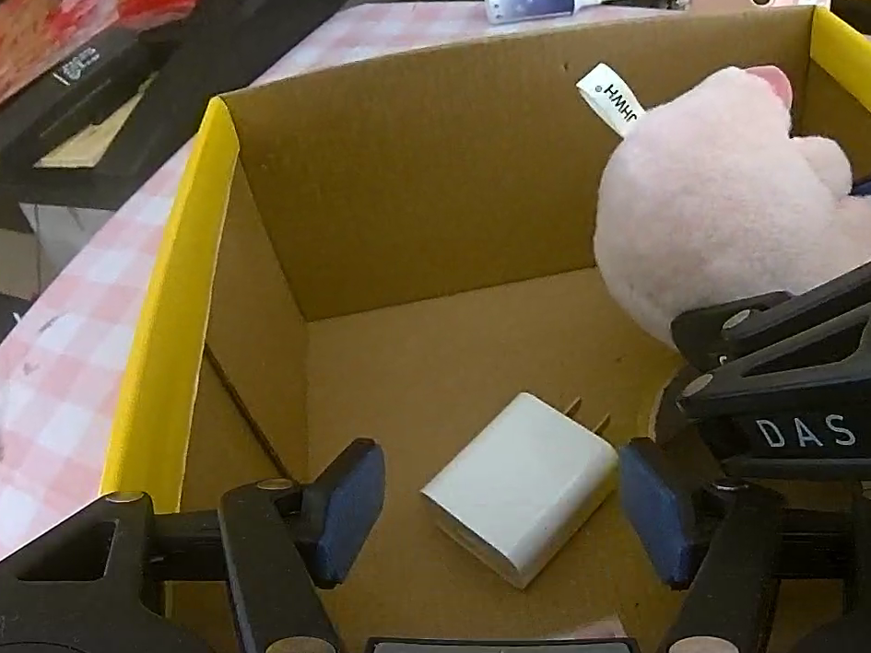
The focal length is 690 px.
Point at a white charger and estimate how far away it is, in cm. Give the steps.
Position in the image: (517, 485)
Opposite edges: (472, 438), (575, 532)
Size in the image = sqrt((575 - 472)^2 + (532 - 438)^2) = 139 px
Physical size: about 4.5 cm
Distance = focal length * physical size / size in the image = 690 * 4.5 / 139 = 22.3 cm
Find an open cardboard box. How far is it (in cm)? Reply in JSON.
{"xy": [185, 241], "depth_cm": 17.3}
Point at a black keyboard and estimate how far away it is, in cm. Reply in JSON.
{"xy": [199, 29], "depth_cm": 51.2}
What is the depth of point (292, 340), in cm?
27.4
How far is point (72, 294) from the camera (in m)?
0.34
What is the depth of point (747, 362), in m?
0.12
